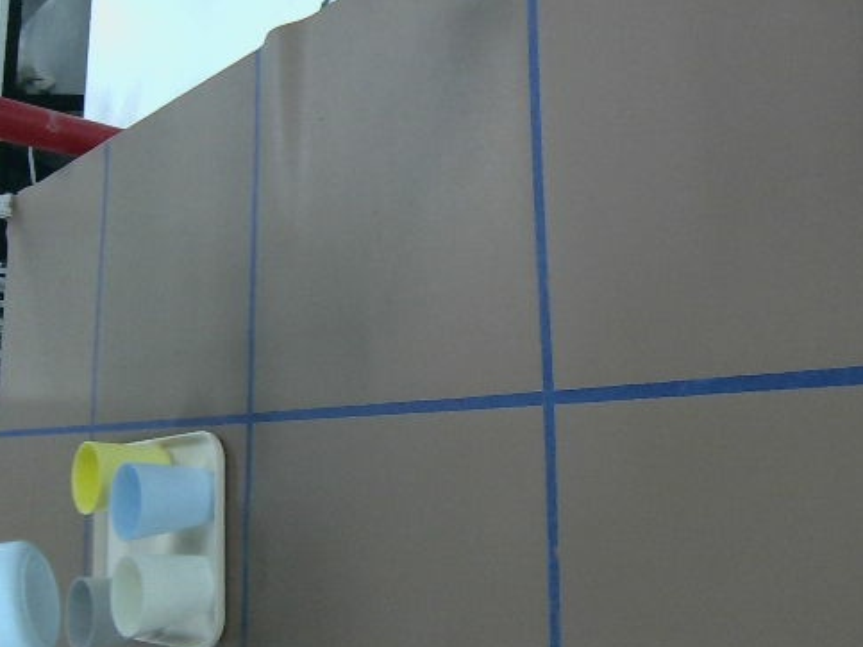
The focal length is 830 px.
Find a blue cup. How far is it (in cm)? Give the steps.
Pixel: (158, 499)
Edge pixels: (111, 502), (213, 502)
Size in pixels = 213 - 111 = 102 px
Physical size: about 9.9 cm
Depth = focal length * physical size / size in pixels = 830 * 9.9 / 102 = 80.6 cm
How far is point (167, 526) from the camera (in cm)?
81.5
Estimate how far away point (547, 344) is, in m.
0.581
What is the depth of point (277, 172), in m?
0.845
